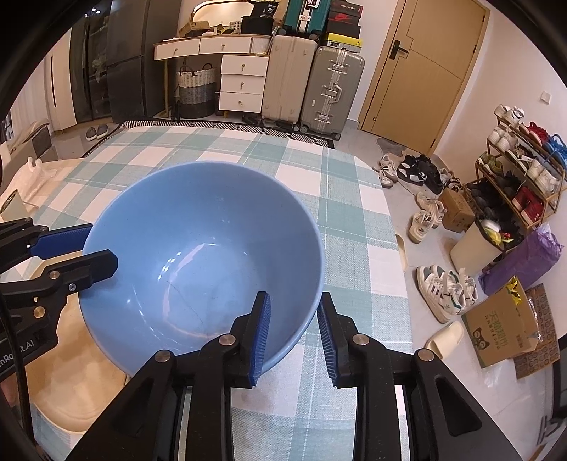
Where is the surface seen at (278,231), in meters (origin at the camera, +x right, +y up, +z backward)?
(-0.012, 0.012, -0.177)

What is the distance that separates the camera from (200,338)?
167 mm

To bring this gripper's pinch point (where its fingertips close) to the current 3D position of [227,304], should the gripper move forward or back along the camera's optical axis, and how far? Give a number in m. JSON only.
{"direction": "forward", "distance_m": 0.058}

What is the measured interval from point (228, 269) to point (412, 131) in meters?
2.70

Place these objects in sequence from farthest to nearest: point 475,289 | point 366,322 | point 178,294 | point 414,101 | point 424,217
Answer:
1. point 414,101
2. point 424,217
3. point 475,289
4. point 366,322
5. point 178,294

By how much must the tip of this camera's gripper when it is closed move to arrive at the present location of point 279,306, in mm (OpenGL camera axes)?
(-12, -9, -30)

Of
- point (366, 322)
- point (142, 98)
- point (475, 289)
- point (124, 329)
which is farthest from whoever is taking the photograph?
point (142, 98)

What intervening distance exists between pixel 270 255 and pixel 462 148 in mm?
2762

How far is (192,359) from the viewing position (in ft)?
0.23

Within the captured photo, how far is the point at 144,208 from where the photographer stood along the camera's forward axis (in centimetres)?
16.1

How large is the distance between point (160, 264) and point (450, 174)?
7.683 ft

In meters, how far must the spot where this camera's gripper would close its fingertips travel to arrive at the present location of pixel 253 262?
0.08

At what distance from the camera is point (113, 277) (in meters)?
0.14

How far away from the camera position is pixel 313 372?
192mm

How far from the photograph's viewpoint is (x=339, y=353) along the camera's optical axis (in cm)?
7.6

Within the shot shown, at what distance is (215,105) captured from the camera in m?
1.69

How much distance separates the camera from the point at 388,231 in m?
0.35

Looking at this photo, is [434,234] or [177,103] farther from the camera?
[177,103]

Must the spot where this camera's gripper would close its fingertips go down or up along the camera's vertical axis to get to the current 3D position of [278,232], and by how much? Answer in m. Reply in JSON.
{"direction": "up", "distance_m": 0.048}

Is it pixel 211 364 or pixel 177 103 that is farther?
pixel 177 103

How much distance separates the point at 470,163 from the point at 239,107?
2398 millimetres

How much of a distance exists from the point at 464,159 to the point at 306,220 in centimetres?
264.5

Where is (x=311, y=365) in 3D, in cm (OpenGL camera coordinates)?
(1.8, -12.1, -19.7)

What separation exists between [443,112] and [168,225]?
9.356ft

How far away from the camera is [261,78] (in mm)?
1348

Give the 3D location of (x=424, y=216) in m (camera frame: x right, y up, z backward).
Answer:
(0.733, 0.166, -1.062)

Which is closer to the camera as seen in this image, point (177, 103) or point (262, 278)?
point (262, 278)
